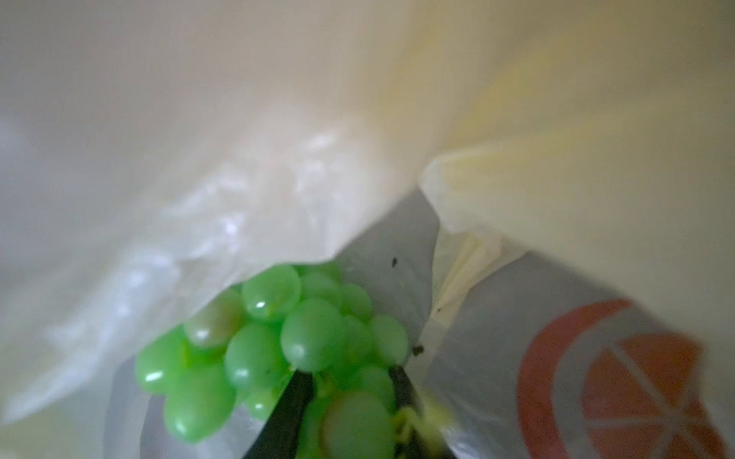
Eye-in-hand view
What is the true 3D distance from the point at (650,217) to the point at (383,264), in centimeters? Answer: roughly 8.9 centimetres
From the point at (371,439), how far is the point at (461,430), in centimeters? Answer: roughly 5.4 centimetres
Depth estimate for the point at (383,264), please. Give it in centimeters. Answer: roughly 11.7 centimetres
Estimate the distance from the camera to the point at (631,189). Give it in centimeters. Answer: roughly 8.3 centimetres
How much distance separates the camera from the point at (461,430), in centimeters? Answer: roughly 9.7 centimetres
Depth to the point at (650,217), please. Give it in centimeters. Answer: roughly 8.1 centimetres
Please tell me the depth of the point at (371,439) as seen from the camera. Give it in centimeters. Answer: roughly 6.4 centimetres
